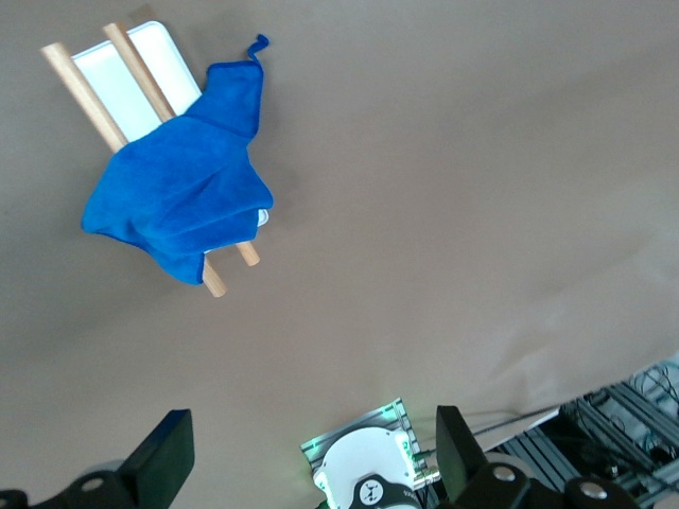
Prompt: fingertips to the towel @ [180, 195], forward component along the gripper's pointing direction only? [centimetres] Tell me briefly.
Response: Roughly 20.2 cm.

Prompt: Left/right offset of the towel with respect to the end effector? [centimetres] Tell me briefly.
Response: For the towel: 13.1 cm left.

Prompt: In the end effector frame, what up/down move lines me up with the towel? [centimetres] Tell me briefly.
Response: Go 10.0 cm up.

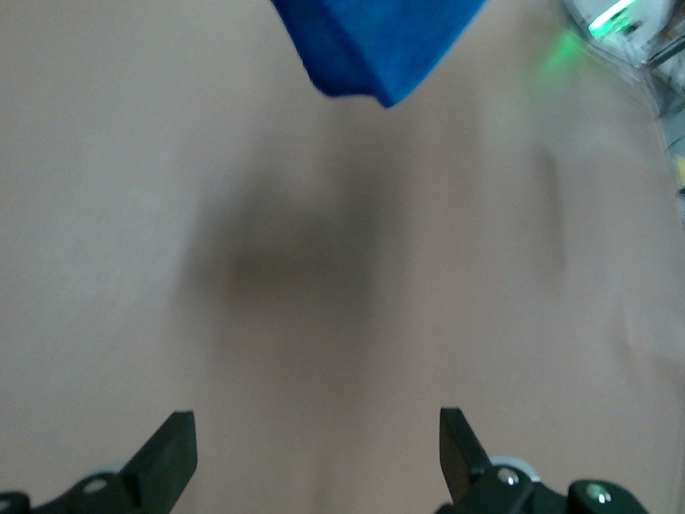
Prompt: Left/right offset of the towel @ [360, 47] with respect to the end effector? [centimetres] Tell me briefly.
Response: For the towel: 1.5 cm right.

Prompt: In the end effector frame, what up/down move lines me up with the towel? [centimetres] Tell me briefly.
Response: Go 13.0 cm up.

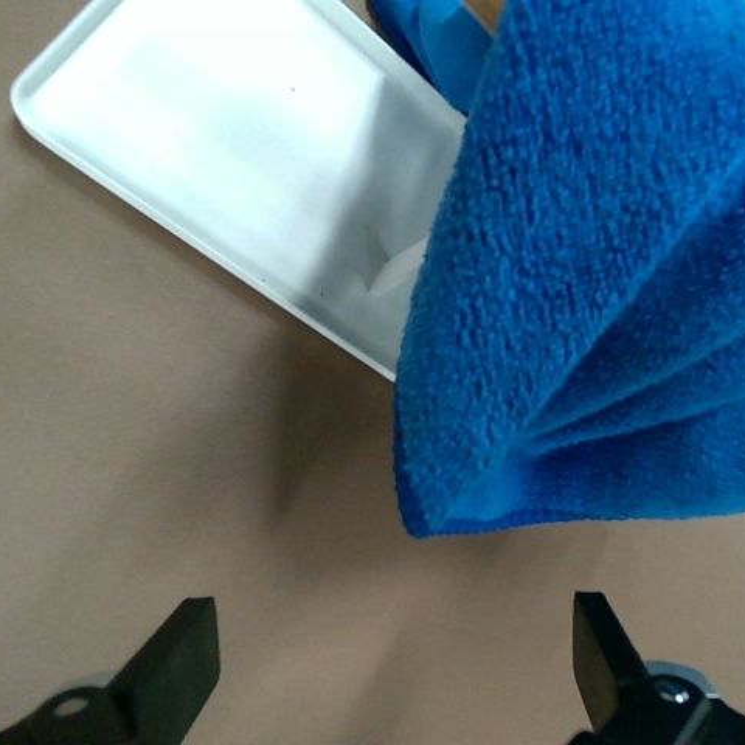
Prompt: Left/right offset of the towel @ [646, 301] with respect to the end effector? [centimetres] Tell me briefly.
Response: For the towel @ [646, 301]: 5.0 cm right.

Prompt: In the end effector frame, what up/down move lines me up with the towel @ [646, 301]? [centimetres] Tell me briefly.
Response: Go 8.1 cm up.

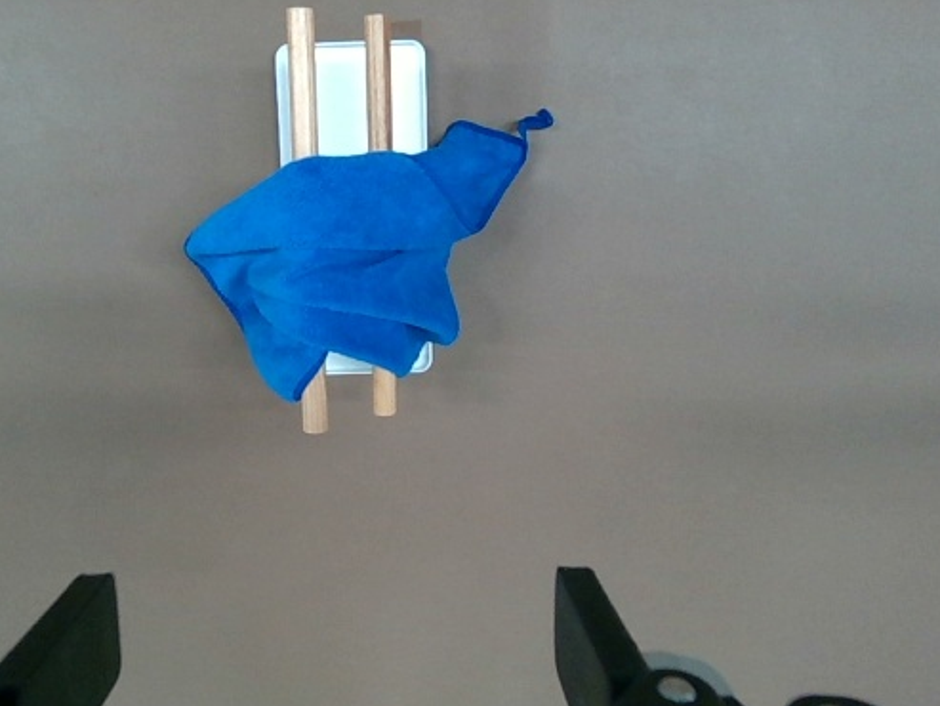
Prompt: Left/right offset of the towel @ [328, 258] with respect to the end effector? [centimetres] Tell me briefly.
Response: For the towel: 2.3 cm left.

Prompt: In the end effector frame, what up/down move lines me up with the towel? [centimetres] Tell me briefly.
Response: Go 6.5 cm up.

